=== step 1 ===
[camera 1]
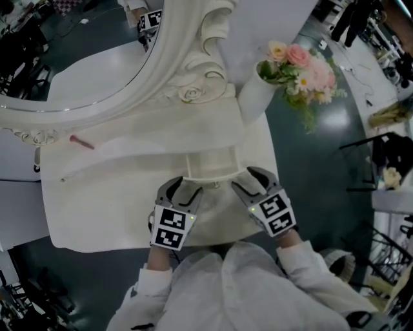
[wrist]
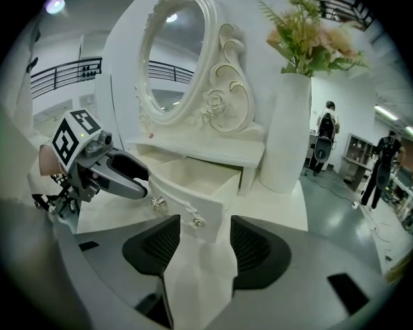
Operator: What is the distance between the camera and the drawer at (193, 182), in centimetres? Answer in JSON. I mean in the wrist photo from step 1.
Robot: {"estimate_cm": 24.3}
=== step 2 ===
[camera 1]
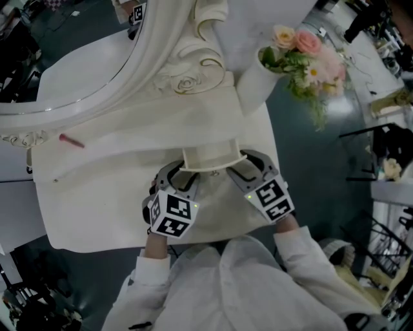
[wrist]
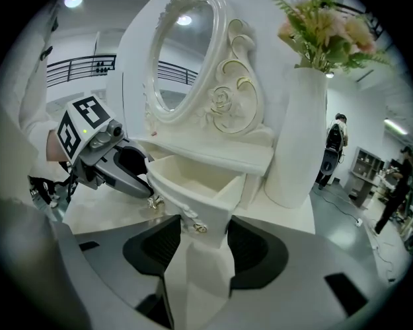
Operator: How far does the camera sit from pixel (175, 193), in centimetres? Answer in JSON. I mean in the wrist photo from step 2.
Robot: {"estimate_cm": 8.9}
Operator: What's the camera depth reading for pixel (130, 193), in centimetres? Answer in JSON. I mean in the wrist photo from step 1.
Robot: {"estimate_cm": 13.5}
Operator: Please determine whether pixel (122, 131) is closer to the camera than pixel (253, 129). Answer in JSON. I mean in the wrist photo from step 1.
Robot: {"estimate": false}
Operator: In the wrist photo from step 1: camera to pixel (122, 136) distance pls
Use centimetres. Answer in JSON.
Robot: {"estimate_cm": 127.4}
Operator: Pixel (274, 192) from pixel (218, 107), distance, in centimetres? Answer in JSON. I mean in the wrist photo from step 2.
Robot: {"estimate_cm": 22.0}
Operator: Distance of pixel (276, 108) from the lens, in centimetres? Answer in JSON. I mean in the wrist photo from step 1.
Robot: {"estimate_cm": 17.5}
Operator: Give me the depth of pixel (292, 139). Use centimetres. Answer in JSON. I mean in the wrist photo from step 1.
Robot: {"estimate_cm": 15.3}
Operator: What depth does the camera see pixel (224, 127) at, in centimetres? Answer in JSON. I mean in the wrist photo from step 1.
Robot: {"estimate_cm": 26.6}
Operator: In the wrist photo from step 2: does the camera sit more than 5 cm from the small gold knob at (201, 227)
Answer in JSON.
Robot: {"estimate": true}
